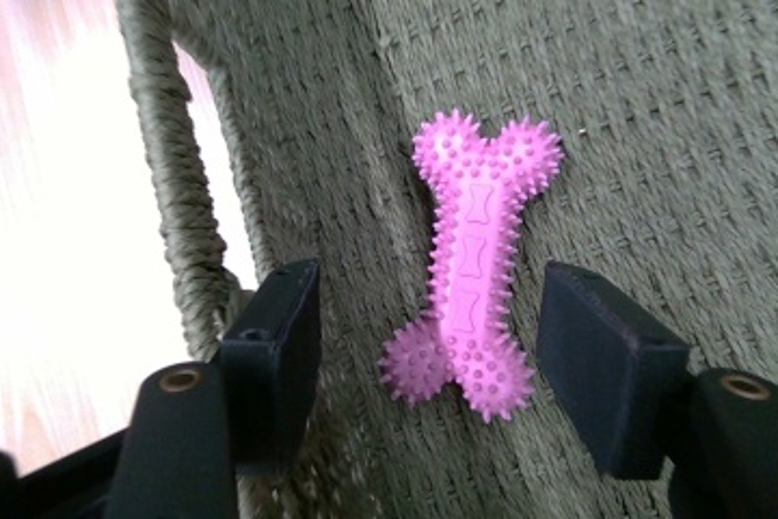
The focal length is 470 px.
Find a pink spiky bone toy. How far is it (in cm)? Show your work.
Location: (485, 174)
Endpoints: (455, 382), (484, 139)
Size in the image = sqrt((484 - 455)**2 + (382 - 139)**2) = 245 px
Actual size ~ 9.4 cm
Distance = focal length * actual size / size in the image = 470 * 9.4 / 245 = 18.0 cm
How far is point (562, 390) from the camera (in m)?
0.092
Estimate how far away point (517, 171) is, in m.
0.180
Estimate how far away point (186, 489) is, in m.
0.049
